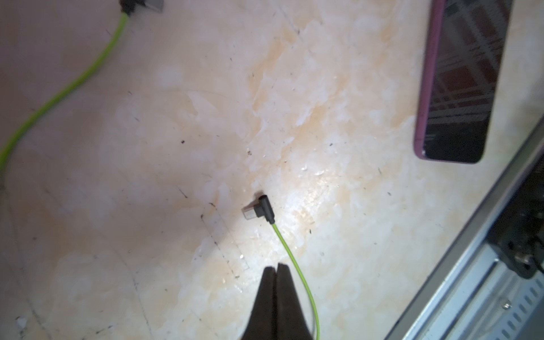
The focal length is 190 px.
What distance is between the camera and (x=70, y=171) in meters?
0.118

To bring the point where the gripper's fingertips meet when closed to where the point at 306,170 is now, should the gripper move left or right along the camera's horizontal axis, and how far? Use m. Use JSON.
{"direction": "right", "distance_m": 0.025}

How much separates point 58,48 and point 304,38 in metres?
0.152

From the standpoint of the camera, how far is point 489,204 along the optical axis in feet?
0.623

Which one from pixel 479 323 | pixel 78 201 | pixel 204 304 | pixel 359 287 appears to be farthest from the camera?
pixel 479 323

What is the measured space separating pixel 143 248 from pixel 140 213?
0.023m

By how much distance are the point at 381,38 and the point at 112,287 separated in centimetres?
26.0

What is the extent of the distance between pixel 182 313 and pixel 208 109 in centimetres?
13.9

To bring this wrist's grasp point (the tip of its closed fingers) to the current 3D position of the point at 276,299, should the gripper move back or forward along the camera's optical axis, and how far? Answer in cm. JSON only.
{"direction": "back", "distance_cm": 2.4}

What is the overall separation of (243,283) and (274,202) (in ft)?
0.205

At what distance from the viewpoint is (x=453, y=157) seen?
169mm

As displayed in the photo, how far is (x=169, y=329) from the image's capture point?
0.138m

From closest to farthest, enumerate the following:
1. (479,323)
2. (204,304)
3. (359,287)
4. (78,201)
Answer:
(78,201) < (204,304) < (359,287) < (479,323)

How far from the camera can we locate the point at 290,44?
0.138 m

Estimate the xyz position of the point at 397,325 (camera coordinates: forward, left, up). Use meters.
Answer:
(0.188, -0.121, -0.145)

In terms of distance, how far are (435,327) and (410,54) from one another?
24.4 centimetres

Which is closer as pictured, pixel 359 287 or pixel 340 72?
pixel 340 72

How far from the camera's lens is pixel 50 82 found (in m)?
0.112

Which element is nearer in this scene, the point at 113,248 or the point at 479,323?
the point at 113,248

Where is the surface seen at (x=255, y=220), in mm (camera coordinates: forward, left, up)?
(144, 15, -37)

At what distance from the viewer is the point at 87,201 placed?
0.397 feet

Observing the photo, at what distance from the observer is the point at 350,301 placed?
0.168 meters

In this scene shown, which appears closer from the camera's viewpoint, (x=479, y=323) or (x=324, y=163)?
(x=324, y=163)

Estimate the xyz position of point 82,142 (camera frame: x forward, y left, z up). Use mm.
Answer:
(117, 119, 15)

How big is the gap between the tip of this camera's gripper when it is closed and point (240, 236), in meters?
0.054

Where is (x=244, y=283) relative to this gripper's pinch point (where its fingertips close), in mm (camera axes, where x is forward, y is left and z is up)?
(51, 23, -32)

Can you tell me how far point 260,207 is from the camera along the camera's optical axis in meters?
0.139
